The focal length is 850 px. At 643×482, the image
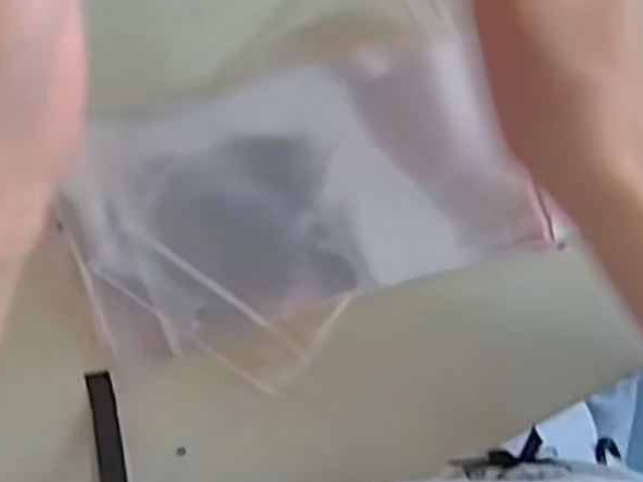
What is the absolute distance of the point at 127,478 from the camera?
34.2 centimetres

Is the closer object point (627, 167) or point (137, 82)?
point (627, 167)

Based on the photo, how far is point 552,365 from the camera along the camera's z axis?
346 millimetres

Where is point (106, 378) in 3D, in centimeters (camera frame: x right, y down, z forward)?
(-8.7, 5.6, 34.8)

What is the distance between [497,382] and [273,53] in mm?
165

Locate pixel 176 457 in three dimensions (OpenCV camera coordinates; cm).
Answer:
(-5.8, 8.8, 34.6)

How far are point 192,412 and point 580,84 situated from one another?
20.6 cm

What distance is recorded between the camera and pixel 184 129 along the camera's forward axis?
345 millimetres

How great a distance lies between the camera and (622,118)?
230 millimetres

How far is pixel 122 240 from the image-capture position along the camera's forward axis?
338 millimetres

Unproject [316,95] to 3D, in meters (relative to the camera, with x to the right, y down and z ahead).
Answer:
(-0.002, -0.061, 0.355)

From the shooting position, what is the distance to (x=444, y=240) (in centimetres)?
36.0

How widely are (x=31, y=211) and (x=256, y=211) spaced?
0.525 feet

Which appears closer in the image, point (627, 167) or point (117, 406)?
point (627, 167)

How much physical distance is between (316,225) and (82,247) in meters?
0.094

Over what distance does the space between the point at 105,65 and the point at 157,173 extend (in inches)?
1.81

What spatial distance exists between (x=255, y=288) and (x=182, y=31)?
108mm

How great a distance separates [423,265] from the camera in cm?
36.1

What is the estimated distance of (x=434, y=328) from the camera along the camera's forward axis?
35.6cm

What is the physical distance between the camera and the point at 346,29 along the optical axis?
1.148 ft
